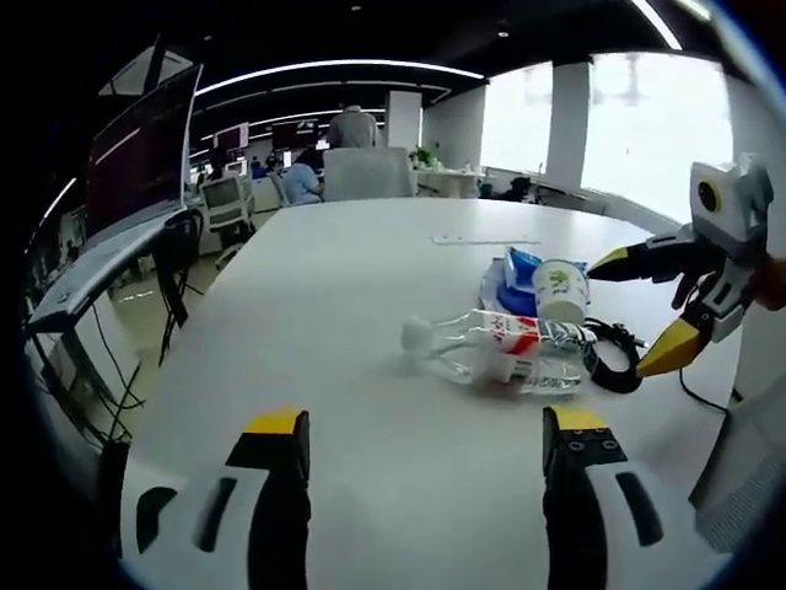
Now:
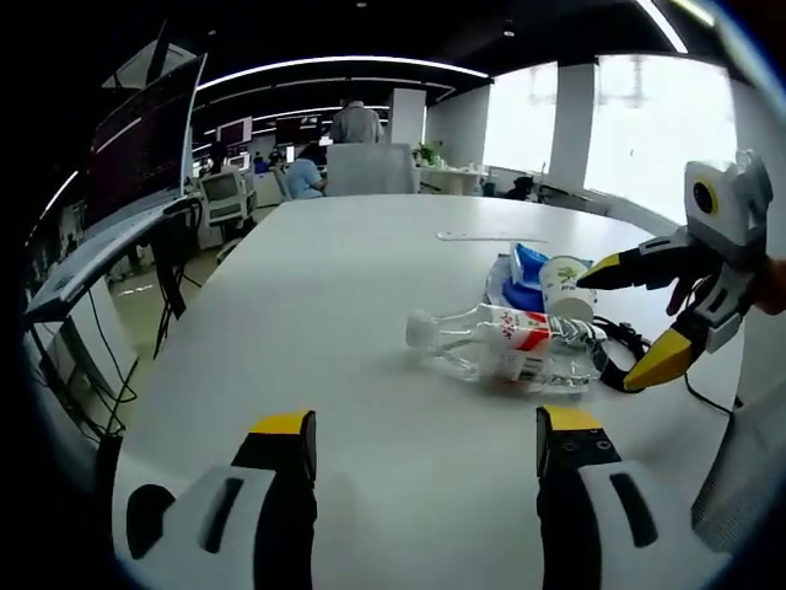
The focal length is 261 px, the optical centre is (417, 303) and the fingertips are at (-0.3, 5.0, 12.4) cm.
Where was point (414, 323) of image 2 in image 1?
[410, 329]
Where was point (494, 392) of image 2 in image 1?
[487, 394]
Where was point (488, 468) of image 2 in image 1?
[481, 467]
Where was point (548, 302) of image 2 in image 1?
[540, 306]
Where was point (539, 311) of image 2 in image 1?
[531, 315]
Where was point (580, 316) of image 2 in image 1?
[571, 319]
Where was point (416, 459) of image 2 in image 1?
[413, 459]
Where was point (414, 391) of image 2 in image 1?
[410, 394]
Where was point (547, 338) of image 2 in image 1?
[536, 342]
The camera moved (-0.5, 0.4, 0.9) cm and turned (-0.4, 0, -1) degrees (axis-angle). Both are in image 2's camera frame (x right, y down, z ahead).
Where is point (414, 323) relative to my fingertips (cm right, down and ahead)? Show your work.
Same point in image 1: (410, 329)
Lens distortion: small
With the camera's turn undone = (410, 329) rotated by (0.4, 0, 1) degrees = (410, 327)
Shift in x = 410 - 414 = -4 px, too small to triangulate
Depth ~ 21.0 cm
Right of the camera = (x - centre x) * depth / focal length = (414 - 417) * 21.0 / 261 = -0.2 cm
Down from the camera = (y - centre y) * depth / focal length = (323 - 303) * 21.0 / 261 = 1.6 cm
From the fingertips = (right, down, depth) - fingertips = (-0.2, 1.6, 21.0) - (-0.3, 5.0, 12.4) = (0.1, -3.4, 8.6) cm
Between the fingers? no
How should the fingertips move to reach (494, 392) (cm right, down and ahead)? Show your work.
Same point in image 1: (487, 394)
Lens distortion: small
With the camera's turn undone = (487, 394) rotated by (0.4, 0, 1) degrees = (485, 393)
Shift in x = 485 - 494 = -9 px, too small to triangulate
Depth ~ 20.0 cm
Right of the camera ~ 6.3 cm
Down from the camera ~ 7.4 cm
From the fingertips = (right, down, depth) - fingertips = (6.3, 7.4, 20.0) - (-0.3, 5.0, 12.4) = (6.6, 2.4, 7.6) cm
Between the fingers? no
